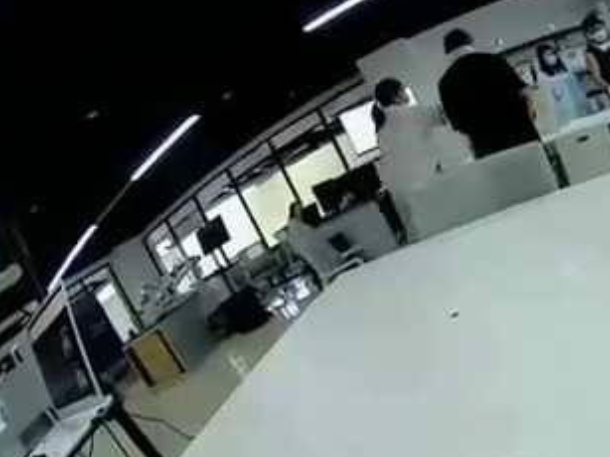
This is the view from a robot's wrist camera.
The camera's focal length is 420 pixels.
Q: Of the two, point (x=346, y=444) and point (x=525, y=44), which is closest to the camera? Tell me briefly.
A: Depth-wise, of point (x=346, y=444) and point (x=525, y=44), the nearer is point (x=346, y=444).
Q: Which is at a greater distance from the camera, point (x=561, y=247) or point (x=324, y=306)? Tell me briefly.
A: Out of point (x=561, y=247) and point (x=324, y=306), the one further from the camera is point (x=324, y=306).
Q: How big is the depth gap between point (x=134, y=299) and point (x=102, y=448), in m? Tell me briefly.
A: Relative to point (x=102, y=448), point (x=134, y=299) is further back by 2.40 m.
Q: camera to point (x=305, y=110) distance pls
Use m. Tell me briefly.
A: From the viewpoint of this photo, point (x=305, y=110) is 5.46 m away.
